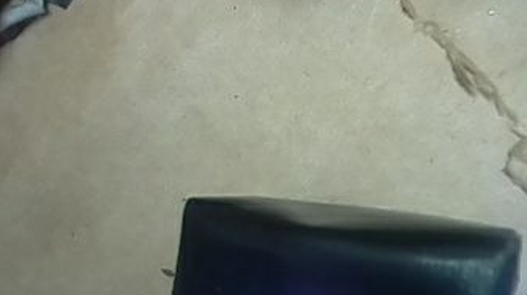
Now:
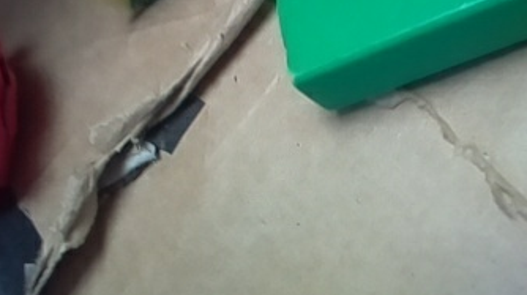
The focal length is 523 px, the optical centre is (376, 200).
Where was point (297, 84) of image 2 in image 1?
out of view
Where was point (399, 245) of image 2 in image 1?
[355, 119]
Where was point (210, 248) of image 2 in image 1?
[124, 121]
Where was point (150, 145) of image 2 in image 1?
out of view
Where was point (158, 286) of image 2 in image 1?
[55, 166]
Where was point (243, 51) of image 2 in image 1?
out of view
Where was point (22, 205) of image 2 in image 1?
out of view
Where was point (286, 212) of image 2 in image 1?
[221, 81]
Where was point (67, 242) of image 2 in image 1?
out of view
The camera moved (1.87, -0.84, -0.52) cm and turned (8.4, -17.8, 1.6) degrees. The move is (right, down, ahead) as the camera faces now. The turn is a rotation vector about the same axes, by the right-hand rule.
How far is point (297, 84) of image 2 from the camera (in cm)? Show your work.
Same point in image 1: out of view, so can't triangulate
Depth ~ 8.4 cm
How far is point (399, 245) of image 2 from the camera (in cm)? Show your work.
Same point in image 1: (355, 119)
Lens distortion: small
With the camera's turn undone = (355, 119) rotated by (-8.4, 17.8, -1.6) degrees = (519, 194)
Disparity in x = 519 - 399 = 120 px
Pixels from centre = 519 - 376 = 143 px
Depth = (focal length * move right - pixels from centre * move ahead) / disparity = (523 * 1.87 - 143 * (-0.52)) / 120 = (978.01 - (-74.36)) / 120 = 1052.37 / 120 = 8.8 cm
